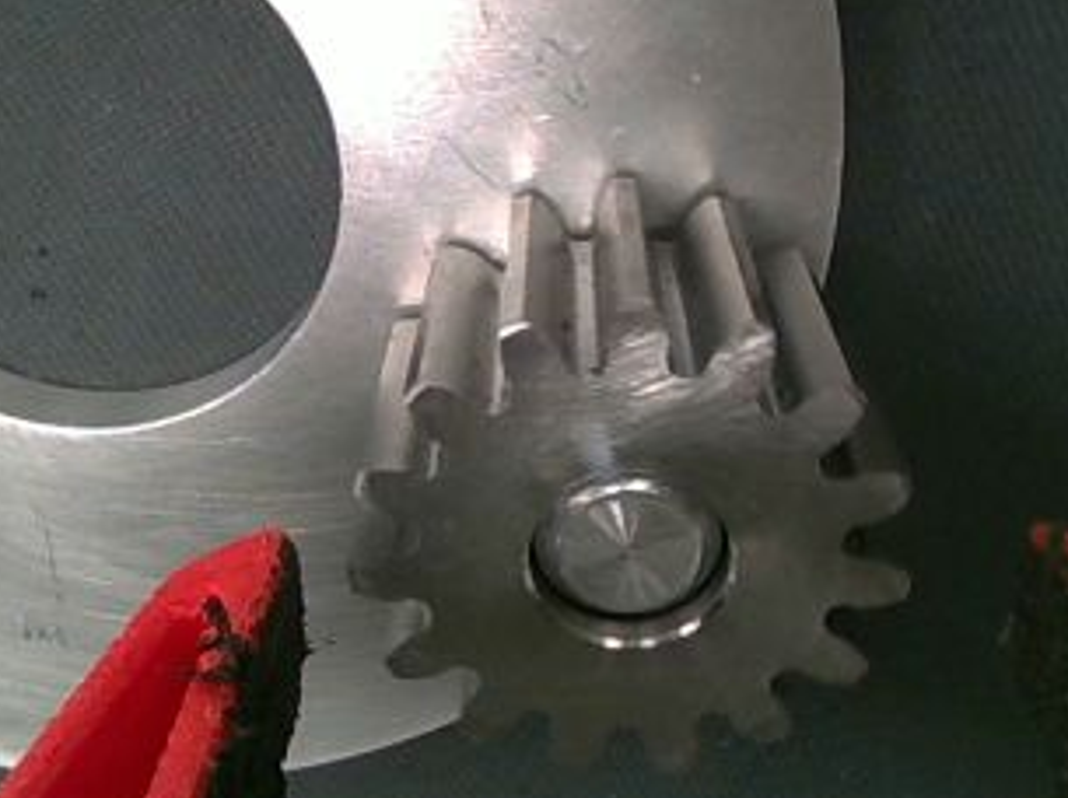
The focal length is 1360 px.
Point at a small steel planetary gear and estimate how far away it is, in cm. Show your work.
Pixel: (614, 495)
Opposite edges: (377, 453), (905, 490)
Span in pixels = sqrt((905 - 377)^2 + (490 - 453)^2) = 529 px
True span: about 3.6 cm
Distance from the camera = focal length * true span / span in pixels = 1360 * 3.6 / 529 = 9.3 cm
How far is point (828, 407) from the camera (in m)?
0.09
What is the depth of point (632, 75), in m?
0.11
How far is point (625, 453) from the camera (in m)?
0.09
